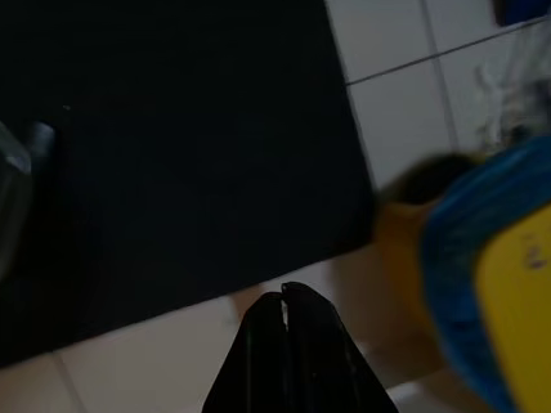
Of the yellow lid seen at (549, 284) and pixel (439, 220), the one sitting further away is pixel (439, 220).
Pixel (523, 84) has a depth from the camera of 706 mm.
The photo places pixel (326, 62) at a depth of 661 mm.
Between pixel (276, 327) and pixel (430, 34), the object deeper in the scene is pixel (430, 34).
The estimated depth of pixel (359, 59) from the camera is 671 mm.
Relative to the camera, pixel (68, 387) sits at a depth of 640 mm.
Taking depth into account, pixel (439, 220) and the yellow lid seen at (549, 284) are 113 mm apart.
The 3D distance between pixel (68, 387) and pixel (523, 84) comes to 711 mm.
